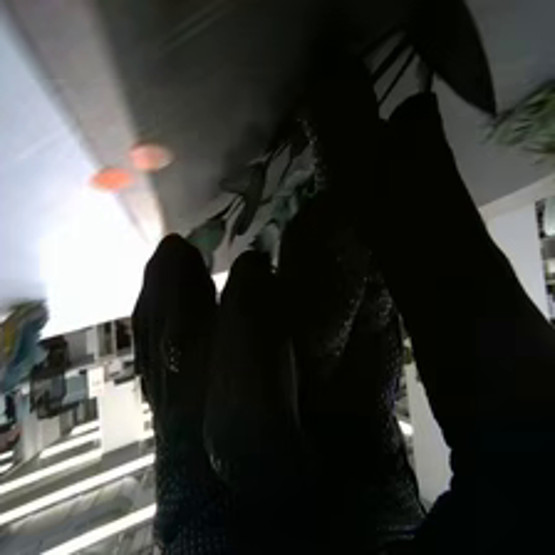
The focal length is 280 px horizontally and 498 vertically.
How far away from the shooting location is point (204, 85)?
81mm

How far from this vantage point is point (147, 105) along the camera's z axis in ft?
0.269

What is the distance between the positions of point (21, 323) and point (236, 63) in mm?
218

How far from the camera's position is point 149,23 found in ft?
0.208

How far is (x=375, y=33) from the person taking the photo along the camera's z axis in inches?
3.16

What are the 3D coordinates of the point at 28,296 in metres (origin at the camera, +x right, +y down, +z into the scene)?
(-0.169, 0.008, 0.186)

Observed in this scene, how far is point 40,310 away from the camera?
0.210 m

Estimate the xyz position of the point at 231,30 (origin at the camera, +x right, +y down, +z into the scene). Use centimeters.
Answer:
(-1.2, -3.5, 7.0)

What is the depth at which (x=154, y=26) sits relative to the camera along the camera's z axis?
0.064 metres

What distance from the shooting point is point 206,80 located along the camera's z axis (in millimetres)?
80

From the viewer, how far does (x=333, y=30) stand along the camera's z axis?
7.7 cm
